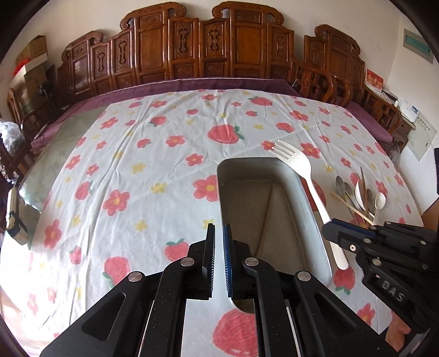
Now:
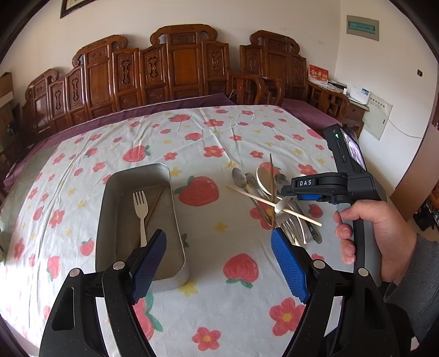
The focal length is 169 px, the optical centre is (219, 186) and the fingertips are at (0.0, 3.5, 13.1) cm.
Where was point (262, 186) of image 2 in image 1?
[359, 199]
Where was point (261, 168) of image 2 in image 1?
[352, 179]
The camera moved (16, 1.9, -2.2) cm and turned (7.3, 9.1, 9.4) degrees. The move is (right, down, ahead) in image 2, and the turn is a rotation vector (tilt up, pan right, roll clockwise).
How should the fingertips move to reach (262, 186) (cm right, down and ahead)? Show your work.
In image 1: (359, 199)
Lens distortion: too large to triangulate
Depth by eye ≈ 30.5 cm
Right of the camera ≈ 8.0 cm
Down from the camera ≈ 0.0 cm
From the fingertips = (right, down, depth) - fingertips = (8.0, 0.0, 30.5) - (0.0, 3.5, 13.1) = (8.0, -3.5, 17.4) cm
Would the fingertips close on that exact spot? no
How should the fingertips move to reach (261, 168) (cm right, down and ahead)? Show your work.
In image 1: (352, 179)
Lens distortion: too large to triangulate
Depth by eye ≈ 33.3 cm
Right of the camera ≈ 8.5 cm
Down from the camera ≈ -3.7 cm
From the fingertips = (right, down, depth) - fingertips = (8.5, -3.7, 33.3) - (0.0, 3.5, 13.1) = (8.5, -7.2, 20.2) cm
Would the fingertips close on that exact spot? no
